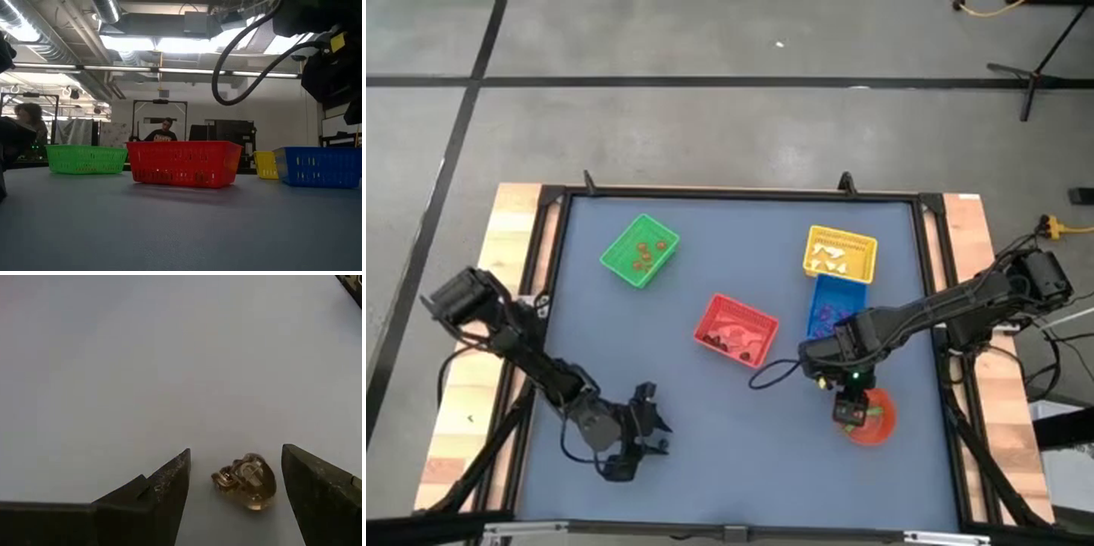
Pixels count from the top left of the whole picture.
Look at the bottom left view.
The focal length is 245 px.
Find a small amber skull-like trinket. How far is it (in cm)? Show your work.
Location: (246, 483)
Opposite edges: (233, 460), (263, 508)
Size in pixels = sqrt((263 - 233)^2 + (508 - 460)^2) = 57 px
True size: about 2.2 cm
Depth = focal length * true size / size in pixels = 245 * 2.2 / 57 = 9.5 cm
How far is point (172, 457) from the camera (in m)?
0.110
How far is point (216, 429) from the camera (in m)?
0.121
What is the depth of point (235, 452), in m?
0.117
